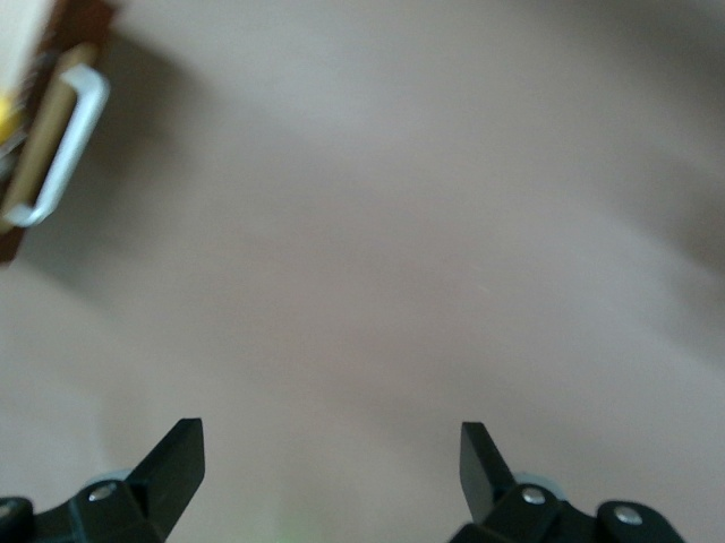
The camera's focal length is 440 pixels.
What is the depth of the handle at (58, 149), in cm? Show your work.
Actual size ≈ 17.9 cm
Edges: (28, 226), (91, 69)
Apparent size = √((91 - 28)² + (226 - 69)²) = 169 px
Depth = focal length · actual size / apparent size = 440 · 17.9 / 169 = 46.6 cm
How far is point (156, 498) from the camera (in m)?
0.117
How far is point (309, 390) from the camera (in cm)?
62.5
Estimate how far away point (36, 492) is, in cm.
69.4
